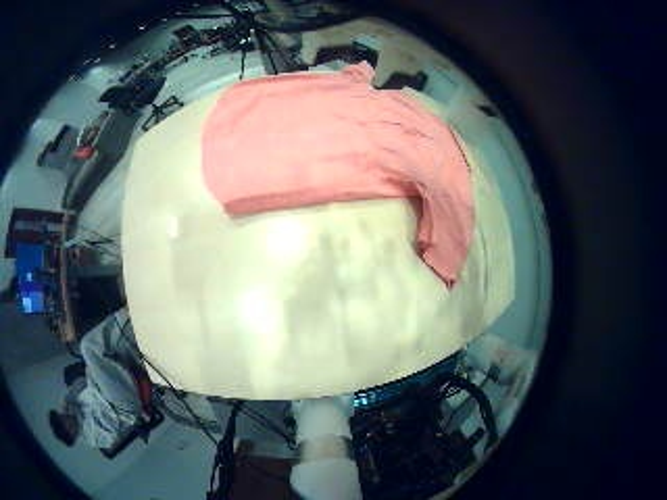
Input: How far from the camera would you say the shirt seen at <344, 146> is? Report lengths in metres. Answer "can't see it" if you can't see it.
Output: 0.206 meters
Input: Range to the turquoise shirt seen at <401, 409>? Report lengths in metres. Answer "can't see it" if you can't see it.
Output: can't see it
